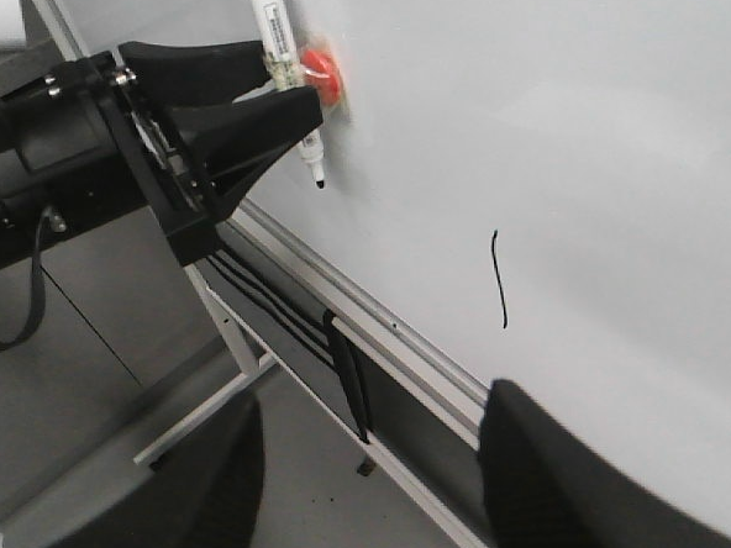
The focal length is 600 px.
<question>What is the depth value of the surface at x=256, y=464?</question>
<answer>Approx. 10.5 centimeters</answer>
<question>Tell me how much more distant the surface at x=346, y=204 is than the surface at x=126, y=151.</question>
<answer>Approx. 14.4 centimeters</answer>
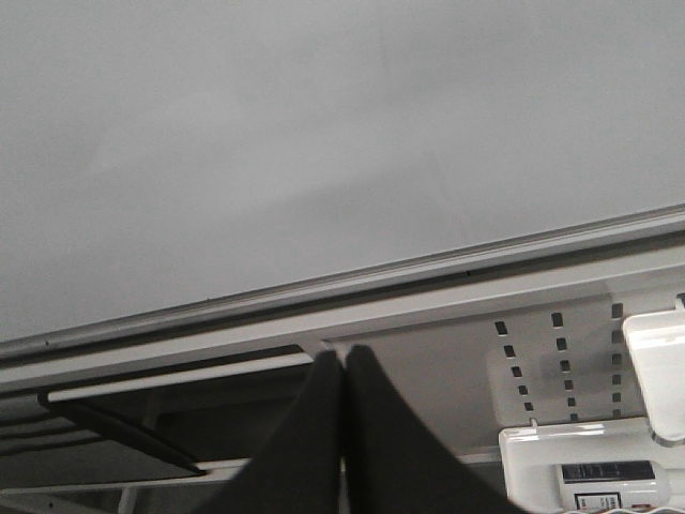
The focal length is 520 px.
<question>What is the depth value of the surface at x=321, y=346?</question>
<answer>Approx. 40.9 centimeters</answer>
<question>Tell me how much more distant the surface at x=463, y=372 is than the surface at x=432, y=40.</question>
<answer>Approx. 25.4 centimeters</answer>
